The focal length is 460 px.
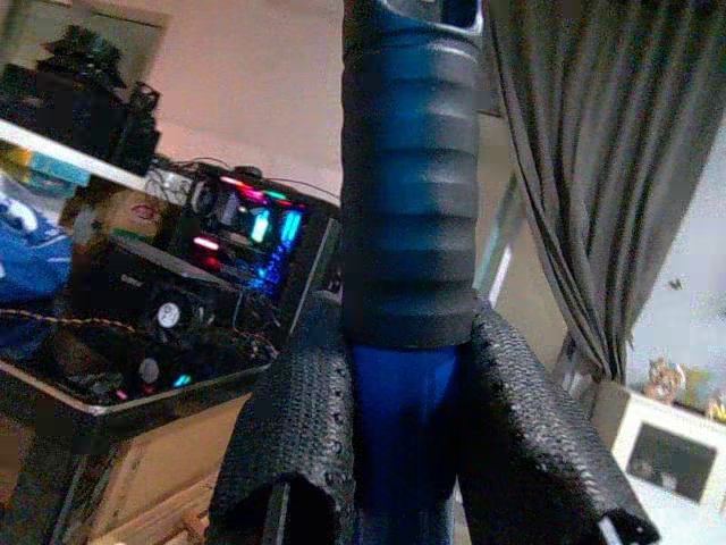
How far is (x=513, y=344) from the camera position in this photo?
0.07 m

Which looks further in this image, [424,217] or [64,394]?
[64,394]

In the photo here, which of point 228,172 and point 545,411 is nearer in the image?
point 545,411

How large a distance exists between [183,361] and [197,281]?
0.20 m

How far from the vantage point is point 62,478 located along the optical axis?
623 mm

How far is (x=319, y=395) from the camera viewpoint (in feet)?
0.20

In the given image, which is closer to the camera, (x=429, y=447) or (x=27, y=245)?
(x=429, y=447)

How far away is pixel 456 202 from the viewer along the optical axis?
6.8 centimetres

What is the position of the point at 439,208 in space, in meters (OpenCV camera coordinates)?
(0.011, -0.009, 0.066)

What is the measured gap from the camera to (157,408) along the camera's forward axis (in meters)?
0.74

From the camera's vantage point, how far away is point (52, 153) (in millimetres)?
1006

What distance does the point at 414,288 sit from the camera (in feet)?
0.22

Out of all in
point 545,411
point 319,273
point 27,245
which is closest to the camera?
point 545,411

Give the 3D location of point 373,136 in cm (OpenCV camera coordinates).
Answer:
(0.2, -1.9, 6.8)

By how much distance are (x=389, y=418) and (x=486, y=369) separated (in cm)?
1.7

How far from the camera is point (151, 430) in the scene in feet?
2.52

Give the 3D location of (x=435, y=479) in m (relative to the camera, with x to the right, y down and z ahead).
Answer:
(0.011, 0.034, 0.073)

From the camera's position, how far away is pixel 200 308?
921 mm

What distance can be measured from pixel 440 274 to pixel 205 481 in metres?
1.02

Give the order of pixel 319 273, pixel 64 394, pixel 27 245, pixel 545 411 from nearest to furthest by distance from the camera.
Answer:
1. pixel 545 411
2. pixel 64 394
3. pixel 27 245
4. pixel 319 273

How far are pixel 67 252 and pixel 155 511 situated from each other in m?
0.55
